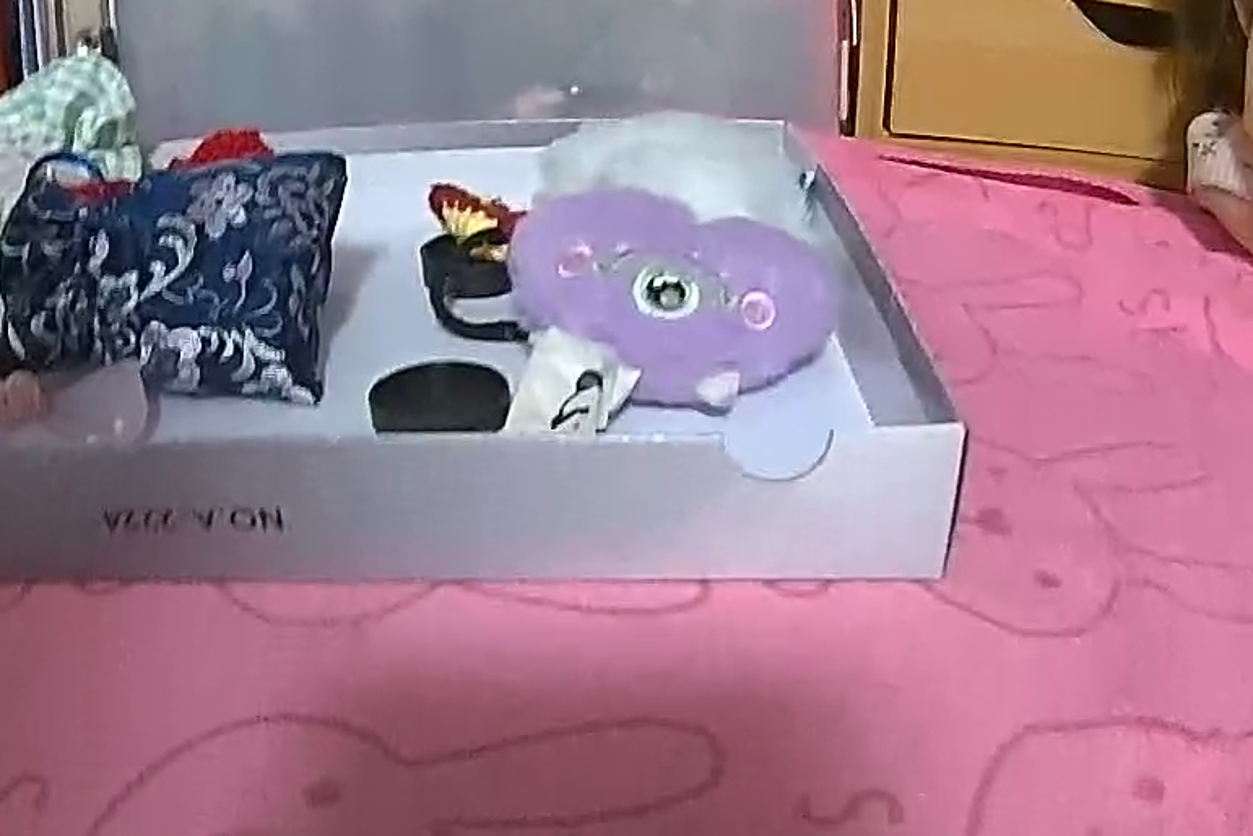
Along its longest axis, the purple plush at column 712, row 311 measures 8.0 cm.
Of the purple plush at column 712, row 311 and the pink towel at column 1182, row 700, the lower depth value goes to the pink towel.
